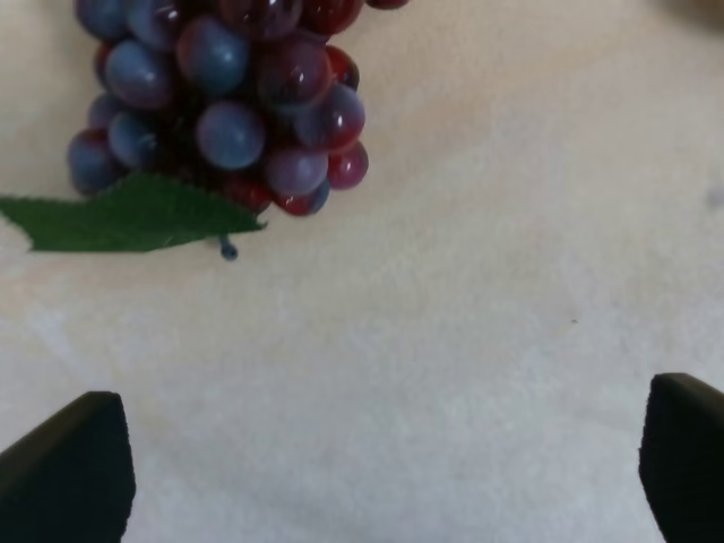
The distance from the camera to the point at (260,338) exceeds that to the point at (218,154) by 3.3 inches.
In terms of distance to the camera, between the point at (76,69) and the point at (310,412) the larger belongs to the point at (310,412).
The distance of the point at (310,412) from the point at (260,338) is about 1.5 inches.
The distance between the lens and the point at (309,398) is 11.0 inches.
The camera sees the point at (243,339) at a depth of 10.6 inches.
